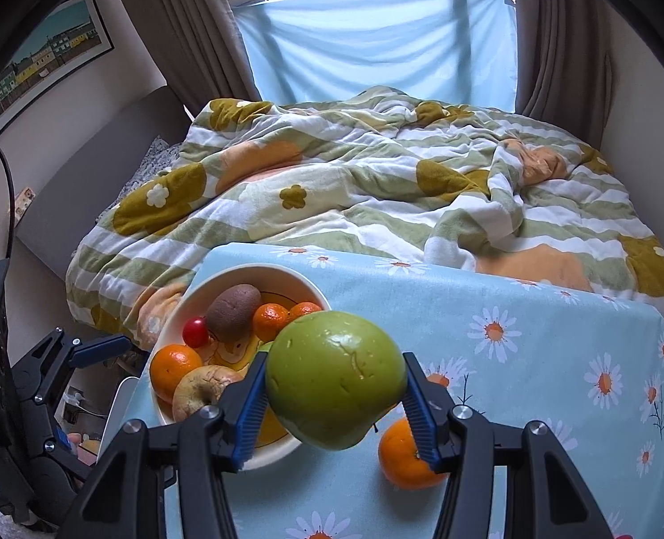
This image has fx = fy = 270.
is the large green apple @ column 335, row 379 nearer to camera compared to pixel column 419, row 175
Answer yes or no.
Yes
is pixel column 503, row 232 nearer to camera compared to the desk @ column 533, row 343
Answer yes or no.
No
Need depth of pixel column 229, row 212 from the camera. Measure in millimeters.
642 mm
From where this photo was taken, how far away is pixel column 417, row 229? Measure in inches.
21.3 in
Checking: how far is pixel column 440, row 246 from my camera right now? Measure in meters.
0.416 m
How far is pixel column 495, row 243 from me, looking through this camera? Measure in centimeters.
45.4 cm
